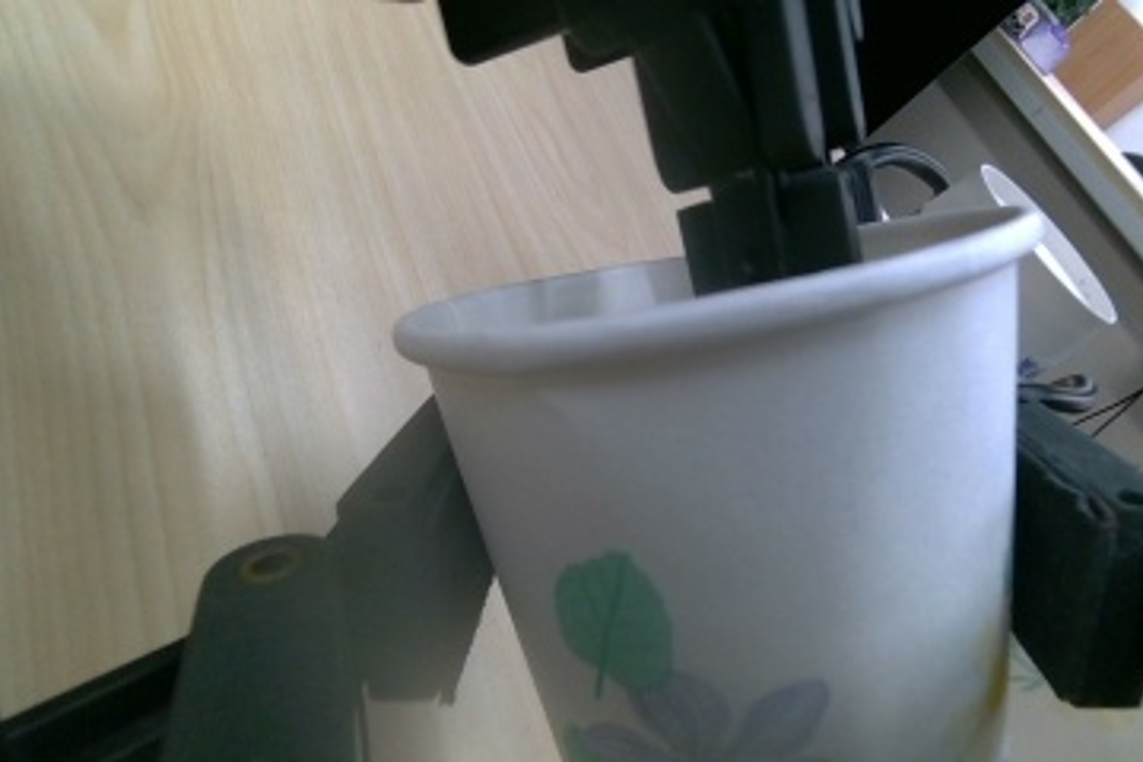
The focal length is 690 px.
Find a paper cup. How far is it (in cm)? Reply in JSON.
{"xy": [735, 449], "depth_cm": 5.2}
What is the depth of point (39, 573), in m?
0.14
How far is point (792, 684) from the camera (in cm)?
6.1
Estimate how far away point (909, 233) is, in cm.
8.9
